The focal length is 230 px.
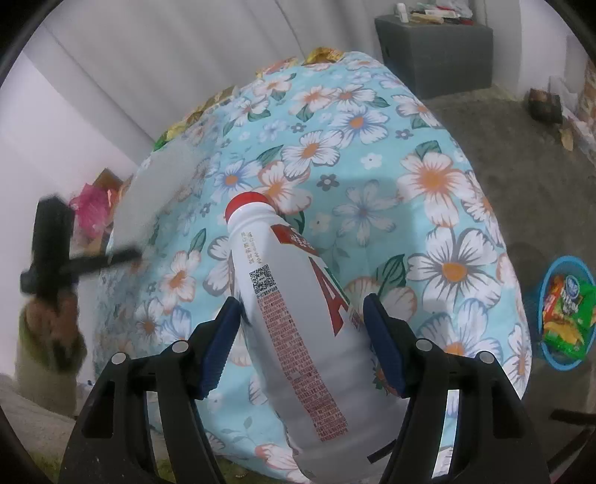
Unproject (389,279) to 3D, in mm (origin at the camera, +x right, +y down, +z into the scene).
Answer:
(54, 22, 137)

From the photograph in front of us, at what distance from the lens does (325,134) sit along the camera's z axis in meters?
0.22

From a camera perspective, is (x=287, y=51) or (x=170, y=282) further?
(x=287, y=51)

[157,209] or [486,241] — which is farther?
[157,209]

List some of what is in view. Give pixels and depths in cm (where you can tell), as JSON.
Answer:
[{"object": "blue round bin", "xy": [548, 357]}, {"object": "floral blue cloth", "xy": [428, 193], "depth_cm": 14.7}, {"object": "red cap", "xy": [246, 199], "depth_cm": 16.6}]

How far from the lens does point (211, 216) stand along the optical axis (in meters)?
0.23

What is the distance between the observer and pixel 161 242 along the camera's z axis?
0.25 meters

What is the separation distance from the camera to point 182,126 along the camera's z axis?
40.4cm

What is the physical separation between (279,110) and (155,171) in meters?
0.27

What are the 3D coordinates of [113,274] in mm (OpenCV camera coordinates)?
(-305, 47, 275)

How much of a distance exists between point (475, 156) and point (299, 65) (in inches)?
28.61

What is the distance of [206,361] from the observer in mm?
70

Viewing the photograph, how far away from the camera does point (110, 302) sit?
255 millimetres

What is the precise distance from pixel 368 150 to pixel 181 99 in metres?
1.17

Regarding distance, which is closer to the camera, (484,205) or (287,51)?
(484,205)

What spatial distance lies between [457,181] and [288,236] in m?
0.13

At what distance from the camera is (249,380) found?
0.14m

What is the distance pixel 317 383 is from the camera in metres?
0.09
